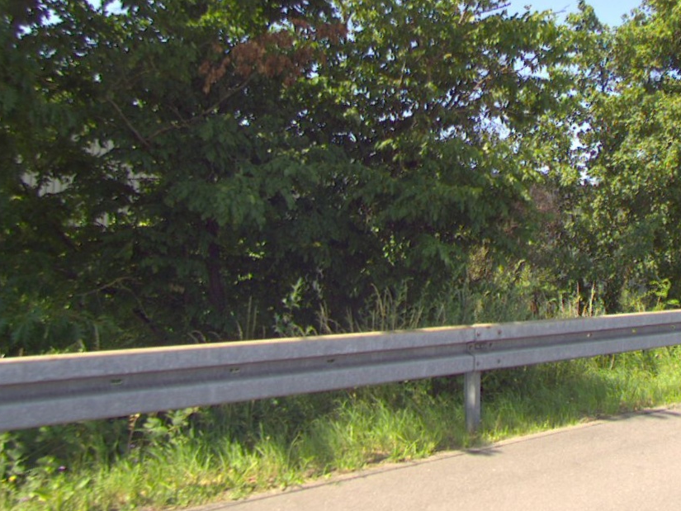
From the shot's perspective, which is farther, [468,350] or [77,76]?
[77,76]

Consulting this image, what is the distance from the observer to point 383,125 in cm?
1052

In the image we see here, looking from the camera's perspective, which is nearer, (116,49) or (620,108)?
(116,49)

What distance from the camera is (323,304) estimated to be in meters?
11.3

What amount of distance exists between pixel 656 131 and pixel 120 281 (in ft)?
29.3

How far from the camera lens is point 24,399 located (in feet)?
67.4

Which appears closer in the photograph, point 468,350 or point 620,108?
point 468,350

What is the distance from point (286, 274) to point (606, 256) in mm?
6012

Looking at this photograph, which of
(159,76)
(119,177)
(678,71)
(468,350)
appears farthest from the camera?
(678,71)

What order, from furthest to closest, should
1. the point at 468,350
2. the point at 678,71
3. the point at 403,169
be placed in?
the point at 678,71 → the point at 403,169 → the point at 468,350

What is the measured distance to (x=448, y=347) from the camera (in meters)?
5.49

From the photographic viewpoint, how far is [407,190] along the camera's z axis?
8.67 m

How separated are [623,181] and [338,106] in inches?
229

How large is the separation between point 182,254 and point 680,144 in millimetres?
7811

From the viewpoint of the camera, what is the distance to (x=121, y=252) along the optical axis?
872 cm

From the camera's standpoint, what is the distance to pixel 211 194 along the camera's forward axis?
7.36 m

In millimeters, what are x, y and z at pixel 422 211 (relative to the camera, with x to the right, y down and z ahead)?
(906, -470, 9030)

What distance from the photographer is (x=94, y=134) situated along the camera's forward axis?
27.6 ft

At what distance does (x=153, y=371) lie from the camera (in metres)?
11.5

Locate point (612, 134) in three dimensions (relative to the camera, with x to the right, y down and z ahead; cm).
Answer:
(460, -196, 1366)

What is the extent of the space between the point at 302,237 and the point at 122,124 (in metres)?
2.27

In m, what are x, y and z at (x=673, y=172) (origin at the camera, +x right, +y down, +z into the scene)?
(5.26, -1.26, 12.76)

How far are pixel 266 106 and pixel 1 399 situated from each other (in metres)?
13.6
